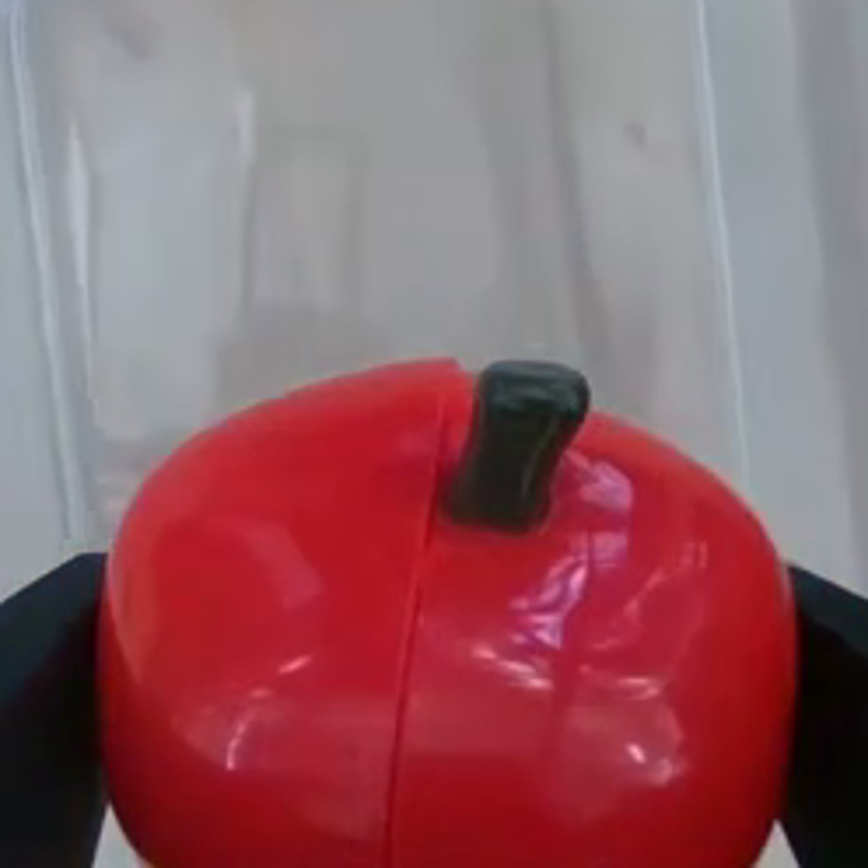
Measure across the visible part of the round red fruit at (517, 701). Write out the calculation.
True span: about 5.3 cm
Edge pixels: (103, 701), (792, 701)
Span in the image = 792 - 103 = 689 px
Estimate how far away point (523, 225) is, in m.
0.197
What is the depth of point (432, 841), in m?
0.077
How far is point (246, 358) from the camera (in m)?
0.196
